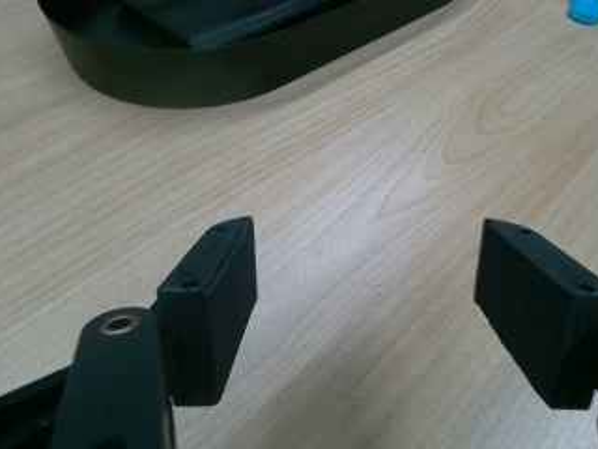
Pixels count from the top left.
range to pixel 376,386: 12 centimetres
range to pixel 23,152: 19 centimetres
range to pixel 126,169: 18 centimetres
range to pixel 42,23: 26 centimetres
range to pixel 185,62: 19 centimetres
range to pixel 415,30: 26 centimetres
